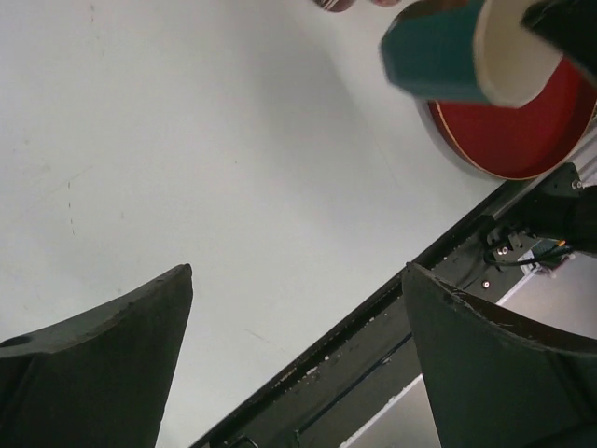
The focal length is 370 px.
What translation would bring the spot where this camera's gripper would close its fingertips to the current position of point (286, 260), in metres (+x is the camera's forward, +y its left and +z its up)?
(0.279, 0.015, -0.027)

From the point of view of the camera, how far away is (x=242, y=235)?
40.8 cm

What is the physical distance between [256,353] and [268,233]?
0.14 metres

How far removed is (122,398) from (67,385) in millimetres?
24

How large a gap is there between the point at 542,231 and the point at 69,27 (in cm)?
61.3

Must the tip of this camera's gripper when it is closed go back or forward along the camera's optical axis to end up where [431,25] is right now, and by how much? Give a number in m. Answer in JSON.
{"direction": "forward", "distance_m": 0.090}

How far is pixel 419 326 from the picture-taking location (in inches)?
4.97

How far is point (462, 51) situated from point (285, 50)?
0.23 m

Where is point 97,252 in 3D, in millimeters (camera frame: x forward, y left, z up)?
(362, 204, -30)

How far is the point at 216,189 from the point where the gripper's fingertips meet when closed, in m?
0.27

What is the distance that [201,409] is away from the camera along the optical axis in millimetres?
413

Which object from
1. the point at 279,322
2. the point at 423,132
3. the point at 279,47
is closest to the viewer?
the point at 279,47

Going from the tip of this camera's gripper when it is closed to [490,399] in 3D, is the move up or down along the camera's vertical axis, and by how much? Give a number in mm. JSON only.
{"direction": "down", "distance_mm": 21}

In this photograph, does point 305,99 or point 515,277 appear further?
point 515,277

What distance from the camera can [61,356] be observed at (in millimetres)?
67

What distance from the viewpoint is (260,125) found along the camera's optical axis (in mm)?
402

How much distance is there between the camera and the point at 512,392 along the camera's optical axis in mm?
71

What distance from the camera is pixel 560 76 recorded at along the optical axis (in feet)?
1.74

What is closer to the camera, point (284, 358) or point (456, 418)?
point (456, 418)

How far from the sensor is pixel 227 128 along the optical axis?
391 millimetres

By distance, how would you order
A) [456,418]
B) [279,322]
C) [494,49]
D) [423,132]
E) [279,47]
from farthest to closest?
1. [423,132]
2. [279,322]
3. [279,47]
4. [494,49]
5. [456,418]

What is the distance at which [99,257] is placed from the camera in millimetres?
363

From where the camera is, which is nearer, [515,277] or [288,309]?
[288,309]

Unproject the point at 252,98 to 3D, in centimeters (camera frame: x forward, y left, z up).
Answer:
(39.6, 5.3, 13.5)

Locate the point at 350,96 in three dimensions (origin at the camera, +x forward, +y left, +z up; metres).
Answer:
(0.433, -0.058, 0.150)

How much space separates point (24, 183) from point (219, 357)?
0.26m

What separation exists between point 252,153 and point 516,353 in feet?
1.19
